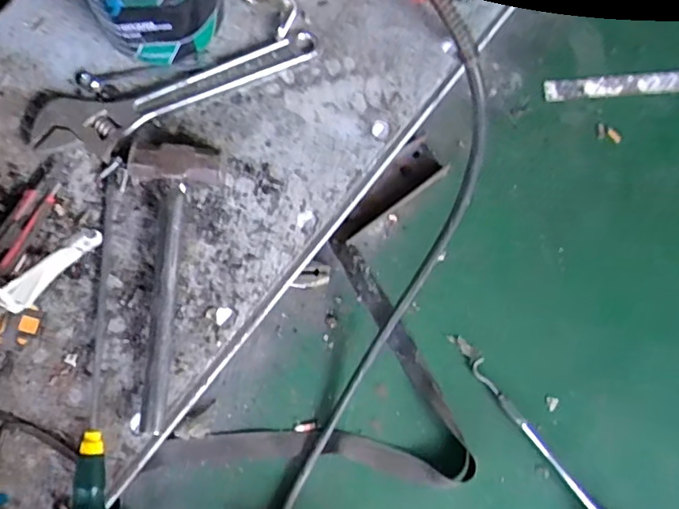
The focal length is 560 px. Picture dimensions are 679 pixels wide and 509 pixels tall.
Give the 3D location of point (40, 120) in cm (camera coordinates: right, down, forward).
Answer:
(-35.5, -15.9, 64.4)

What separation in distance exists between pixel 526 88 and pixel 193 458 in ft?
3.785

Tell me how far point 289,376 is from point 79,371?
1.975ft

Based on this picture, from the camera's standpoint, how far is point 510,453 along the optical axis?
117.3 cm

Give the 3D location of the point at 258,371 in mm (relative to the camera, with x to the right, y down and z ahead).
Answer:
(-171, 245, 1159)

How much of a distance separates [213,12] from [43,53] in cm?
22.5

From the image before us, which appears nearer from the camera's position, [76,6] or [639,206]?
[76,6]

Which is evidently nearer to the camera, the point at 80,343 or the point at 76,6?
the point at 80,343

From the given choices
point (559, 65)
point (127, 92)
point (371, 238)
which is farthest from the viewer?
point (559, 65)

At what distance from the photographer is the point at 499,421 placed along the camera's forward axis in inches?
46.44

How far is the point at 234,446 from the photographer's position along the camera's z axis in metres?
1.116

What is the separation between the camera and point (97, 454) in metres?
0.575

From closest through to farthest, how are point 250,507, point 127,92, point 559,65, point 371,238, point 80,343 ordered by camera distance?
point 80,343, point 127,92, point 250,507, point 371,238, point 559,65

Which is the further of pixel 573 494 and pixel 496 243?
pixel 496 243

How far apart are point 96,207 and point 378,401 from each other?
73.1 centimetres

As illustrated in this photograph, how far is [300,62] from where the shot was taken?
2.333 feet

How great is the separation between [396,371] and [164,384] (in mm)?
668

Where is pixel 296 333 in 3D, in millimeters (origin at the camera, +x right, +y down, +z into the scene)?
(-93, 167, 1182)

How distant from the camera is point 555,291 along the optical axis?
135.9 centimetres

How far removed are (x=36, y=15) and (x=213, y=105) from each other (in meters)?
0.265

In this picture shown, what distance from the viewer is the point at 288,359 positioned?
1.170 m

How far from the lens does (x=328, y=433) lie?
43.89 inches

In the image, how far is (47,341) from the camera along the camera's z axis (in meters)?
0.610
